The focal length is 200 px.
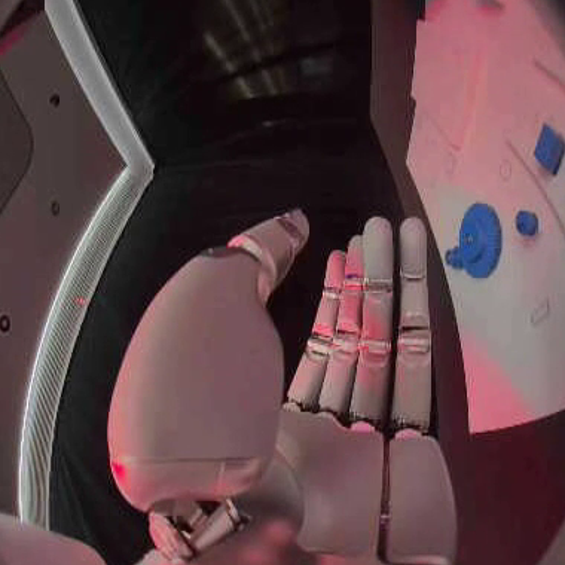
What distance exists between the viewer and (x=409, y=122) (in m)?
0.31

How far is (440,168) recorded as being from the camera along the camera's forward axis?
0.22 metres

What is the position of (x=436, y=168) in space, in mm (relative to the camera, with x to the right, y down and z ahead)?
(233, -140, 236)

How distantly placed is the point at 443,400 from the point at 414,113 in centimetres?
39.4

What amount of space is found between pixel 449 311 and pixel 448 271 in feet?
0.15

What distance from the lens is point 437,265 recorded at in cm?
26.8

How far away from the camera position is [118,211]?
3.585ft

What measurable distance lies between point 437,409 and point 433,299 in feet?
0.47

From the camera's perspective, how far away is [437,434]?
8.46 inches

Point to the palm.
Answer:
(363, 367)

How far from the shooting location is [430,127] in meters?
0.23

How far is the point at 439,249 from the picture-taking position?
25.3cm

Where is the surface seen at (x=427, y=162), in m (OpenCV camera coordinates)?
(0.241, -0.161, 0.263)

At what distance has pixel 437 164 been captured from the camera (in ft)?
0.75
